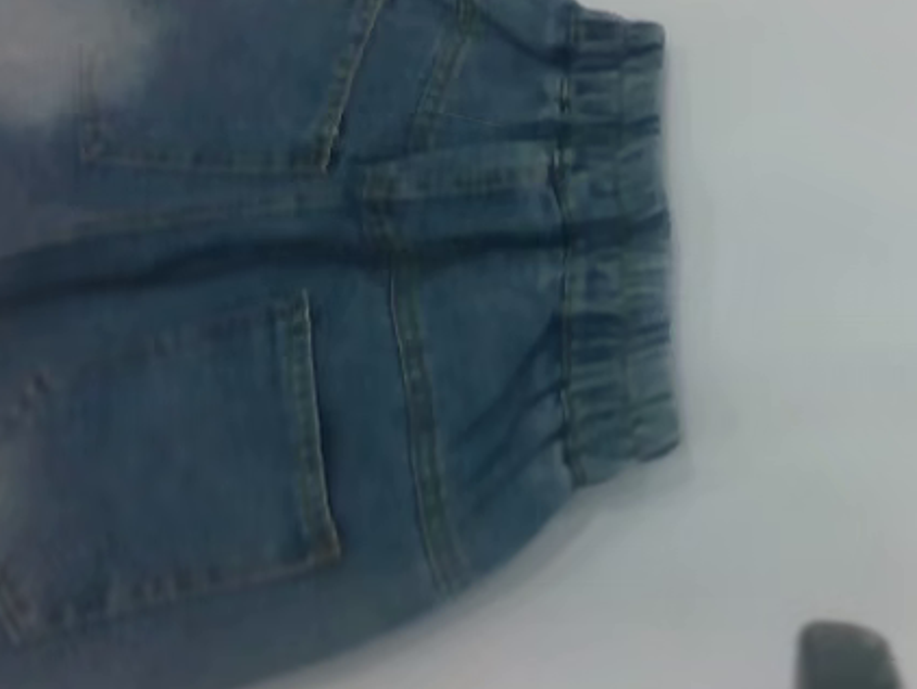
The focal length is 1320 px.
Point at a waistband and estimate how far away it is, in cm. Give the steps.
Pixel: (616, 240)
Endpoints: (566, 248), (668, 244)
Size in pixels = √((668 - 566)² + (248 - 244)²) = 102 px
True size ≈ 3.9 cm
Depth = focal length · true size / size in pixels = 1320 · 3.9 / 102 = 50.5 cm
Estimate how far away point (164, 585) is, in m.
0.456
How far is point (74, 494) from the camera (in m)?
0.478
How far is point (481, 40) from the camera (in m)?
0.558
